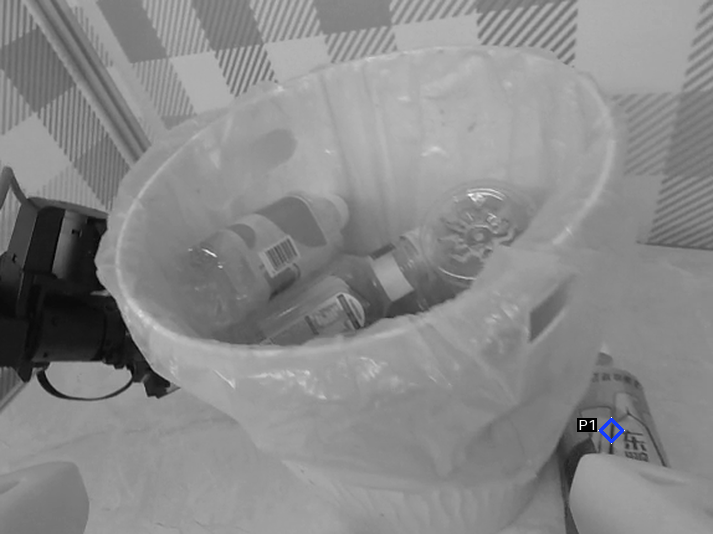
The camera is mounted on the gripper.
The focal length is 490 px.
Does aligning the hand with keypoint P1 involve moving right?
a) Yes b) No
a)
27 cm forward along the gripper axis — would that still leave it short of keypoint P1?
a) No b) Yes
a)
